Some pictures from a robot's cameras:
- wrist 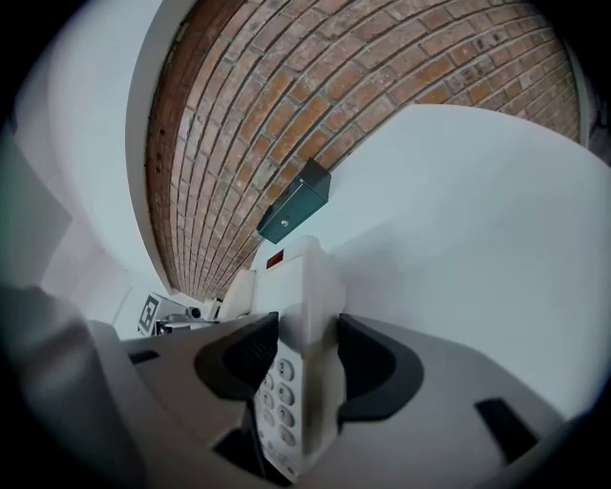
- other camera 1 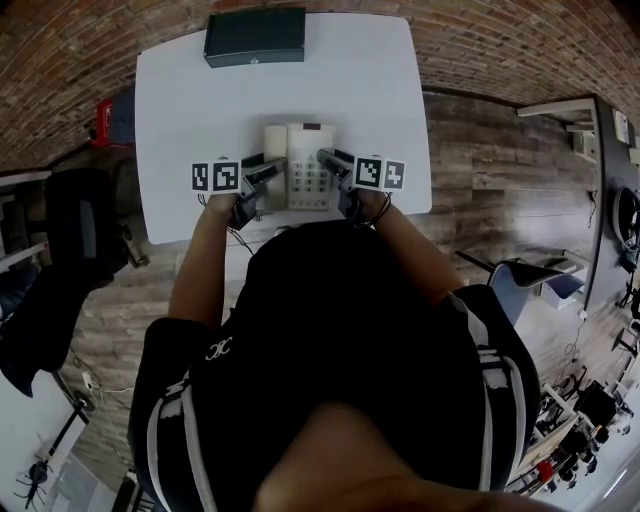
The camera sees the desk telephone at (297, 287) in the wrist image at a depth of 10.2 cm.
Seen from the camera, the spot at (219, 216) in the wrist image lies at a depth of 61.2 cm.
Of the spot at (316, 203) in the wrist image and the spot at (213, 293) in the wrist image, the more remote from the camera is the spot at (213, 293) in the wrist image.
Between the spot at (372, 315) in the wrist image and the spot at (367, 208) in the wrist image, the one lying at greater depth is the spot at (367, 208) in the wrist image.
